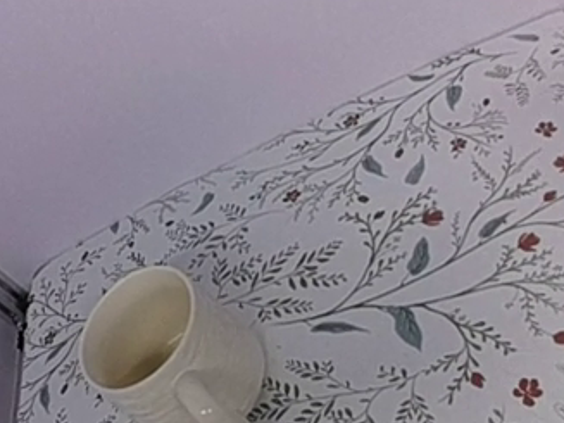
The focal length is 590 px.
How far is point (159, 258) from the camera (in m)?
0.51
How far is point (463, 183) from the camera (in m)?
0.42
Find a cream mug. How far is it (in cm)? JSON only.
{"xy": [195, 346], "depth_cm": 33.2}
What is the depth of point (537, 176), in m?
0.39
